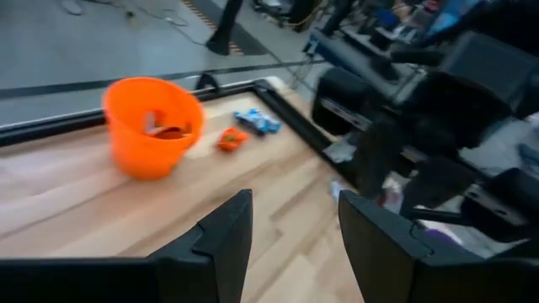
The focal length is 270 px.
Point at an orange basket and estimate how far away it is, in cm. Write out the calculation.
Location: (141, 97)
Edge pixels: (147, 77), (165, 176)
Apparent size = √((165 - 147)² + (176 - 77)²) = 101 px
Real size ≈ 16.8 cm
Distance from the camera = focal length × real size / apparent size = 270 × 16.8 / 101 = 44.9 cm
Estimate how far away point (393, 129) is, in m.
0.197
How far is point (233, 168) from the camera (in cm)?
56.1
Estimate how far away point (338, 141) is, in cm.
78.4
